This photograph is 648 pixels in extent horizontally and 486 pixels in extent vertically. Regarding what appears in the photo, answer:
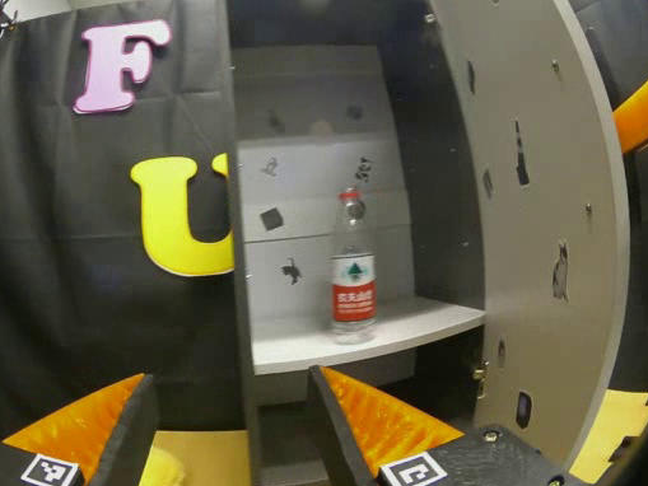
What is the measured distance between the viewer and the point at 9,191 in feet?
2.74

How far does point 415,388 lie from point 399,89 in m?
0.72

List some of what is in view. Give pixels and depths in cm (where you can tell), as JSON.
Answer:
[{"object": "grey cabinet", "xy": [243, 225]}, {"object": "open door", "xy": [526, 225], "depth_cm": 48.8}, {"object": "clear water bottle", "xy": [353, 265]}]

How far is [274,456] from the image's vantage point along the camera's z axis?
22.84 inches

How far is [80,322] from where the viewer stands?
842mm

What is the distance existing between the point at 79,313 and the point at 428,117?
919mm

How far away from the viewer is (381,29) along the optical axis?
0.72m

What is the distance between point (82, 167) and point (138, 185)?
0.569ft

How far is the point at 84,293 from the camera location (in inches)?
33.34

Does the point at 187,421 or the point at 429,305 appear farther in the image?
the point at 187,421

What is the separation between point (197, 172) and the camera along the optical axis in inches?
37.33

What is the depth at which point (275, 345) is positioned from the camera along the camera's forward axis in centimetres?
59.4

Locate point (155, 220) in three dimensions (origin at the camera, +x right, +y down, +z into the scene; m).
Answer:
(-0.396, -0.053, 0.899)

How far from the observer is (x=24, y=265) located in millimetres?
818

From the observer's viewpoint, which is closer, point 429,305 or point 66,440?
point 66,440

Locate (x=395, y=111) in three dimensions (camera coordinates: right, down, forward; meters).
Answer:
(0.166, -0.315, 0.832)

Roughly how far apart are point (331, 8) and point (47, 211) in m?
0.86
